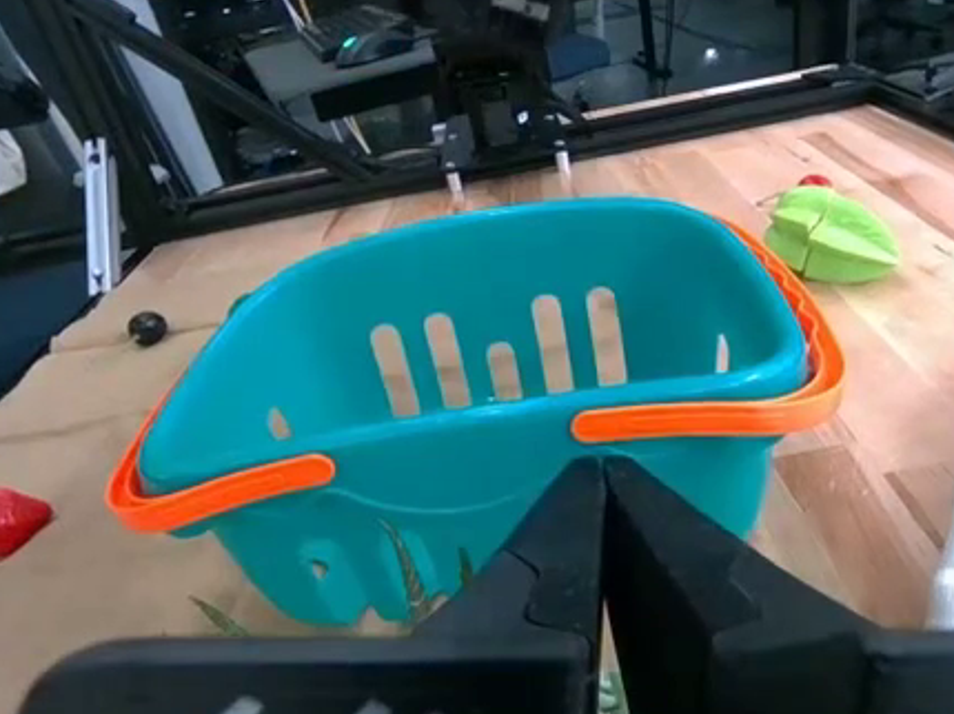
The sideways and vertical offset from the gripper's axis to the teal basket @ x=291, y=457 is 8.0 centimeters to the left and 3.9 centimeters down.
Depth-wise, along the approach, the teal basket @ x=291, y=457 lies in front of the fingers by 8.1 centimeters.
